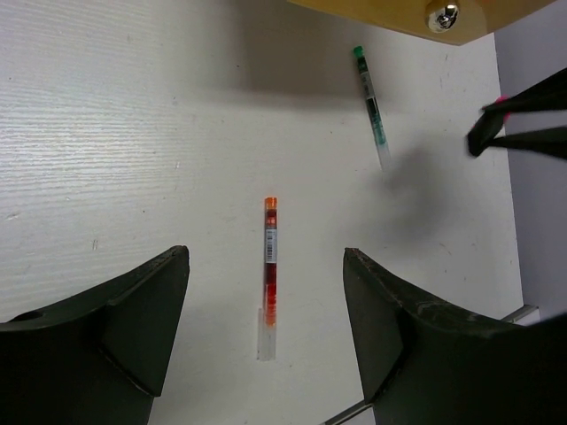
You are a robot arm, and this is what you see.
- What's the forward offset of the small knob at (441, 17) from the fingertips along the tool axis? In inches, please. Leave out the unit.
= 6.8
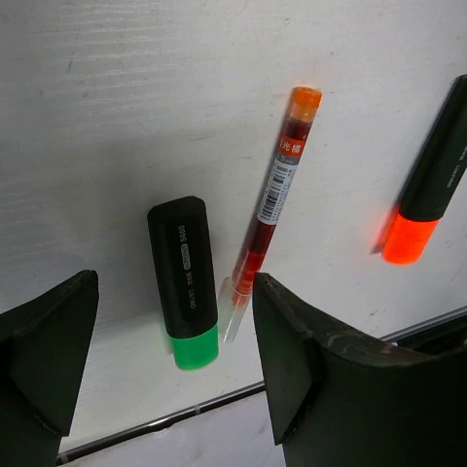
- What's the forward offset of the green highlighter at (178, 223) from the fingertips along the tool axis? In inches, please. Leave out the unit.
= 0.7
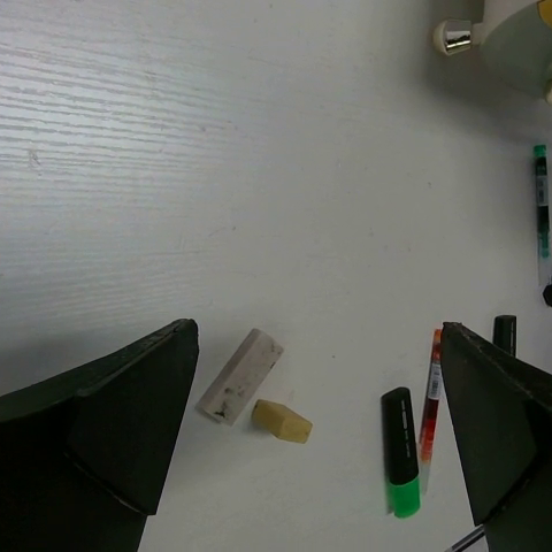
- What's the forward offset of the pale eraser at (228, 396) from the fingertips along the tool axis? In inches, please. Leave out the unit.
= 1.1
